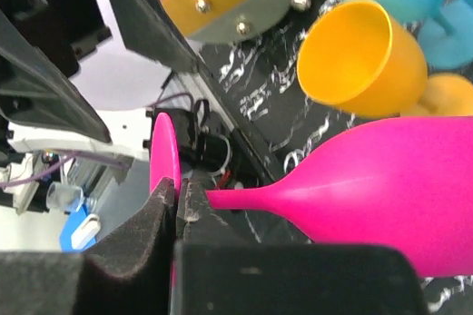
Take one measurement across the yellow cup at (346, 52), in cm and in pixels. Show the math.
True size: about 10.0 cm
Opposite edges: (315, 22), (404, 108)
Size in pixels = sqrt((404 - 315)^2 + (108 - 22)^2) = 124 px
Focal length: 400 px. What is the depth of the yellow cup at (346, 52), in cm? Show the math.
Depth = focal length * true size / size in pixels = 400 * 10.0 / 124 = 32.3 cm
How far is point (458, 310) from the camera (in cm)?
33.6
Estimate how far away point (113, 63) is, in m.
0.81
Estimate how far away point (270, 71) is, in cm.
61.7
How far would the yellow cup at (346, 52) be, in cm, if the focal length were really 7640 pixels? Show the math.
Depth = focal length * true size / size in pixels = 7640 * 10.0 / 124 = 616.1 cm
